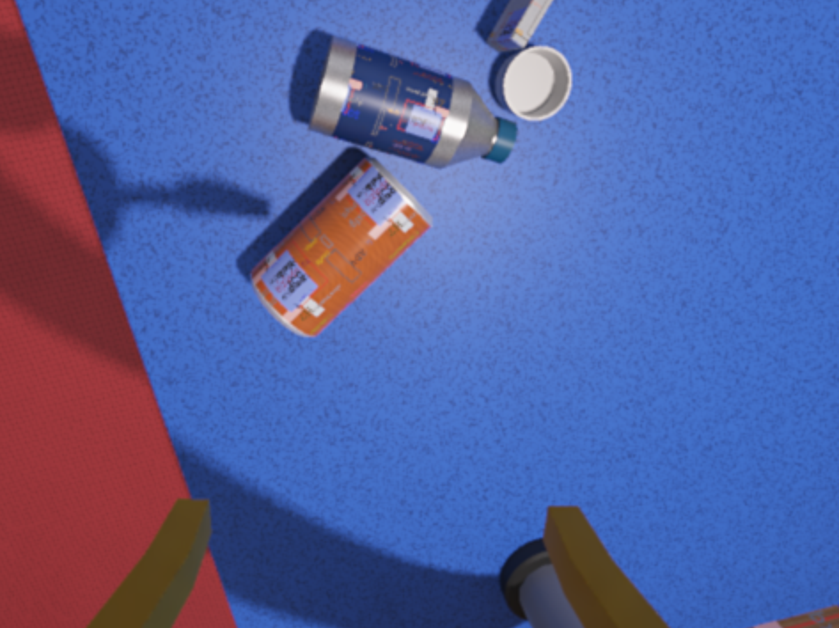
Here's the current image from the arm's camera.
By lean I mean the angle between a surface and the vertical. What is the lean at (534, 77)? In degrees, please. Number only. 90
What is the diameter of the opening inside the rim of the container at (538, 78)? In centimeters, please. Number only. 4.5
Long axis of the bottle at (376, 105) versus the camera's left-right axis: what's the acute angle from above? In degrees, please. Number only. 19
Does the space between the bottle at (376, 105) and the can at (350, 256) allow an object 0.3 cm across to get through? Yep.
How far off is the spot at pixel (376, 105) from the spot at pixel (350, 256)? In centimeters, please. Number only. 9.6
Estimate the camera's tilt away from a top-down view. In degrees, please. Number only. 25
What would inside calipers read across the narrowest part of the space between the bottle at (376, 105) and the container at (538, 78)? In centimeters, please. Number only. 0.7
